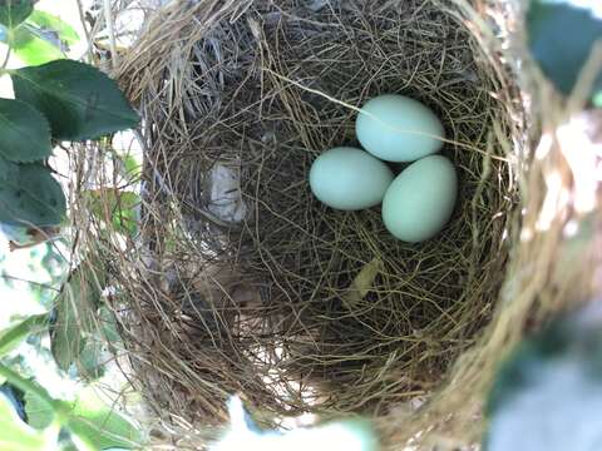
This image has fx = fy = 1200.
Question: Estimate the real-world distance between the egg seen at (398,128) and the green leaf seen at (74,99).
Answer: 2.6 inches.

Question: Next, the distance between the clutch of eggs seen at (375,179) and the surface at (107,147).
Answer: 2.3 inches.

Question: Which of the clutch of eggs seen at (375,179) and the surface at (528,370) is at the greater distance from the camera?
Answer: The clutch of eggs seen at (375,179).

Question: How far off is the green leaf seen at (74,99) from whoever took this picture?
Answer: 9.2 inches.

Question: Depth to the surface at (107,147), please.
Answer: 9.8 inches.

Question: From the camera, how far is the egg seen at (398,128)?
Answer: 9.9 inches.

Question: If you measured from the camera, would the surface at (186,194) or the surface at (575,242) be closer?
Answer: The surface at (575,242).

